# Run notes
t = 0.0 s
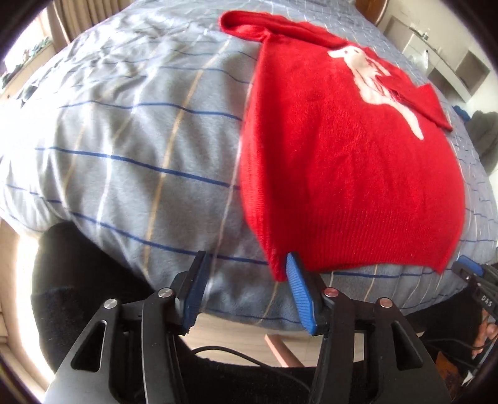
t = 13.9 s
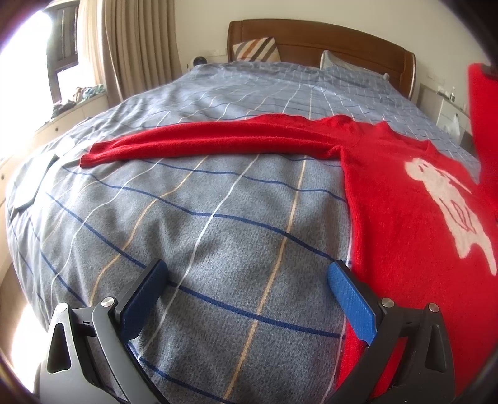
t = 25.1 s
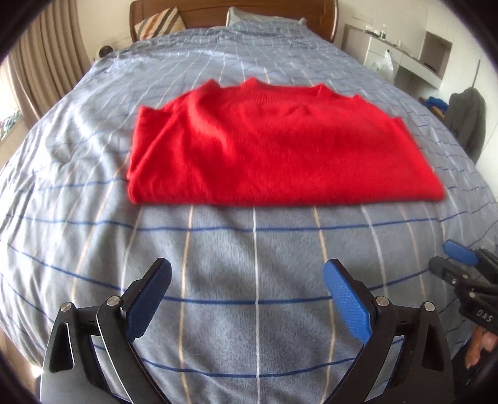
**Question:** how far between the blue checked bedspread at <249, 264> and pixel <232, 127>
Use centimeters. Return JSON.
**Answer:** {"result_cm": 12.6}

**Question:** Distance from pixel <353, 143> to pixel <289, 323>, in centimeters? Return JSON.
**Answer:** {"result_cm": 18.0}

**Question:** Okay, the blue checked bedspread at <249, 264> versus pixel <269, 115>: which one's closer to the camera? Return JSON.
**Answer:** {"result": "blue checked bedspread at <249, 264>"}

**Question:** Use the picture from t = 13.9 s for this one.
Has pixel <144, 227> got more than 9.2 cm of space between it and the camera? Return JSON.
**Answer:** {"result": true}

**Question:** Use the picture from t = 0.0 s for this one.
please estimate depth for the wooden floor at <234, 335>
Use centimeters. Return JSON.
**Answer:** {"result_cm": 56.4}

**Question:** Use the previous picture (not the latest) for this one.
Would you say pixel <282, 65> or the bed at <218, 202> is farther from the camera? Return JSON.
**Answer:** {"result": "pixel <282, 65>"}

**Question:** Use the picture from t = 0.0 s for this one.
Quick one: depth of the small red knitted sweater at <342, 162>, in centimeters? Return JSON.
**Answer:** {"result_cm": 12.8}

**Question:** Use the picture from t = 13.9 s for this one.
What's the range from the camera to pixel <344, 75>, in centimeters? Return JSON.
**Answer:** {"result_cm": 101.7}

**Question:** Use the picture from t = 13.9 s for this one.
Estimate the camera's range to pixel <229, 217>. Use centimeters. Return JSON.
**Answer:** {"result_cm": 12.1}

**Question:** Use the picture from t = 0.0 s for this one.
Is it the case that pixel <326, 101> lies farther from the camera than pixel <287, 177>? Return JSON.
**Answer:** {"result": true}

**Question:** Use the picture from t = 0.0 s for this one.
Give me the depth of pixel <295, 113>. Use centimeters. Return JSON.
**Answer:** {"result_cm": 13.6}

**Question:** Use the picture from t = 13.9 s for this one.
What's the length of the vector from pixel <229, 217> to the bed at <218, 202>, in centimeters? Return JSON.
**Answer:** {"result_cm": 1.8}

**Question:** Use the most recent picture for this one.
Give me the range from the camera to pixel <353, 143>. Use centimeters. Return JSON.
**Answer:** {"result_cm": 17.5}

